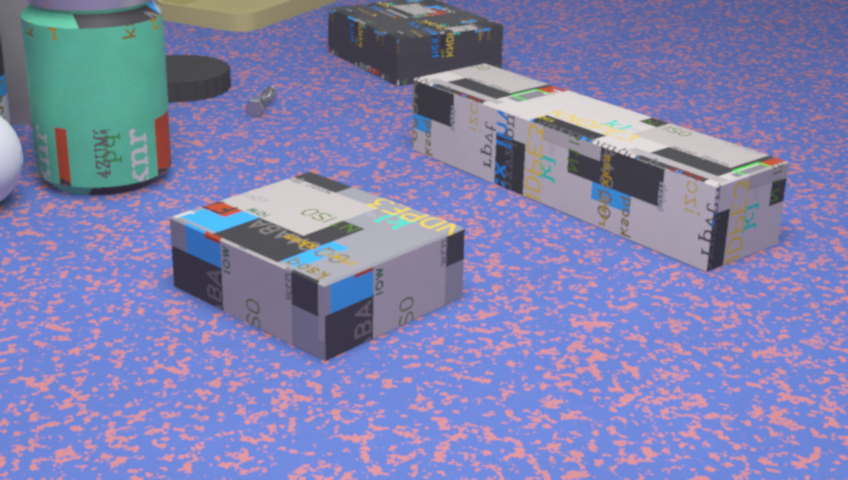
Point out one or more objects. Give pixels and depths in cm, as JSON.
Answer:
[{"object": "box", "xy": [318, 262], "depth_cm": 43.2}]

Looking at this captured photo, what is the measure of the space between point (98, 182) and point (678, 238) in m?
0.249

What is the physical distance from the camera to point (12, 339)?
439mm

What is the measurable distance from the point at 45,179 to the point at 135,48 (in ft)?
0.244

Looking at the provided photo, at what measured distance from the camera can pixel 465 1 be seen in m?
0.935

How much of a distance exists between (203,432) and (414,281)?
0.329ft

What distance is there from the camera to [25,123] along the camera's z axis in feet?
2.139

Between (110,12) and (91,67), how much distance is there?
0.080 feet

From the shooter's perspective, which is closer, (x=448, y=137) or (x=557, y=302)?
(x=557, y=302)

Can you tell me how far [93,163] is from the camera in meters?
0.552

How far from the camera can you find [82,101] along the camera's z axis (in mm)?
541

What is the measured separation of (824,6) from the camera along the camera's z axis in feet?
3.095

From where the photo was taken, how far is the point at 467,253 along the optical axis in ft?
1.685

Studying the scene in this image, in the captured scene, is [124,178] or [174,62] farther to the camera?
[174,62]

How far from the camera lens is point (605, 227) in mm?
537

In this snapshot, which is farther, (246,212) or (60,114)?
(60,114)

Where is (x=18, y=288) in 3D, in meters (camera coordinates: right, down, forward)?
(-0.151, 0.018, 0.476)

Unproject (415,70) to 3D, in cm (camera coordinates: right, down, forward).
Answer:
(-0.5, -9.7, 73.1)
